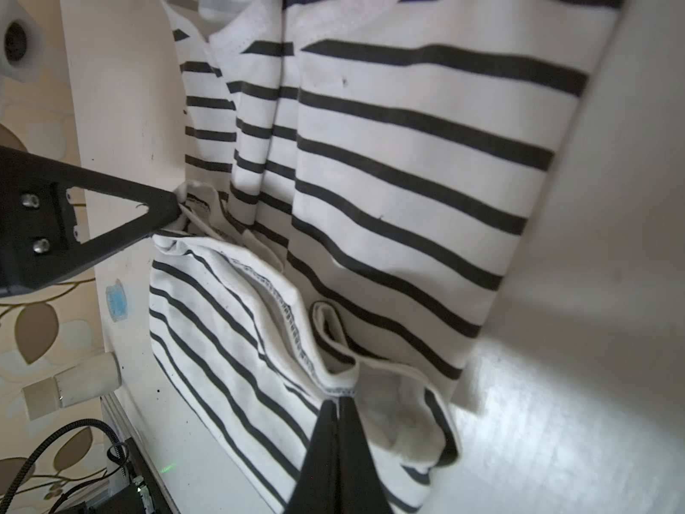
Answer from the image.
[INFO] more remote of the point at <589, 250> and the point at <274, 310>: point at <274, 310>
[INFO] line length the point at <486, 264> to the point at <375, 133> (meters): 0.057
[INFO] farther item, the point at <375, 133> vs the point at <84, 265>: point at <84, 265>
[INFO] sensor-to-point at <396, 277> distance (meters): 0.111
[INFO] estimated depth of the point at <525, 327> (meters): 0.098
